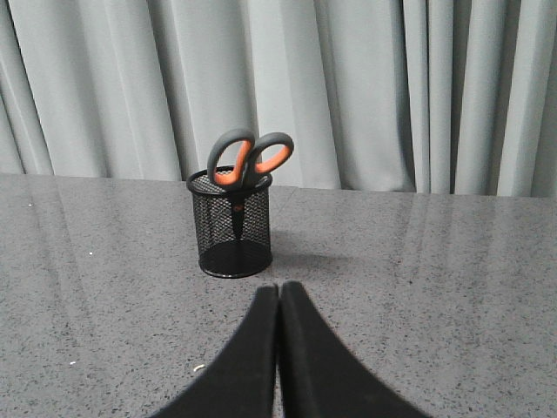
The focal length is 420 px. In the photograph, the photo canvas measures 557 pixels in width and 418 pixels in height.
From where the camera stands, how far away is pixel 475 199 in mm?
611

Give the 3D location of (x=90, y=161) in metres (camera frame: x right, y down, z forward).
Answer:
(-0.361, -0.072, 0.806)

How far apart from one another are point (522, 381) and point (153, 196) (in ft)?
1.849

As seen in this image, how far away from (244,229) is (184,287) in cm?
8.6

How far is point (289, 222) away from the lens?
576 mm

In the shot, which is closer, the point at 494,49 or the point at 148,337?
the point at 148,337

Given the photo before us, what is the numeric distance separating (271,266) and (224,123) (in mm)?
330

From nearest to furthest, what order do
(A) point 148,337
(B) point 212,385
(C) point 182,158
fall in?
(B) point 212,385
(A) point 148,337
(C) point 182,158

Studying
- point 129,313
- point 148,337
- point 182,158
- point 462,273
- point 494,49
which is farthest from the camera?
point 182,158

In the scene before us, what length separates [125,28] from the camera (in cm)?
67.5

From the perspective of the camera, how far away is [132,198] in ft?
2.274

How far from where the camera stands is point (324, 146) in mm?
685

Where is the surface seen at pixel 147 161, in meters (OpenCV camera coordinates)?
(-0.242, -0.069, 0.771)

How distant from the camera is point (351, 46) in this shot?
642mm

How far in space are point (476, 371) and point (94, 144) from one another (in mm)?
732

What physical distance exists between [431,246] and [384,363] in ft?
0.677

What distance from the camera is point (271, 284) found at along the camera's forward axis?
436 mm

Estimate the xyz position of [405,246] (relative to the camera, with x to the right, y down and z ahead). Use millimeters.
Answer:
(143, 53, 495)

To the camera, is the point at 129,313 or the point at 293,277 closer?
the point at 129,313

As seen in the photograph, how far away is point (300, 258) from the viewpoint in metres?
0.483

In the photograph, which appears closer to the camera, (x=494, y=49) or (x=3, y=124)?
(x=494, y=49)

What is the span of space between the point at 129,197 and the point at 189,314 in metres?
0.363

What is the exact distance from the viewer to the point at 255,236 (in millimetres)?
457
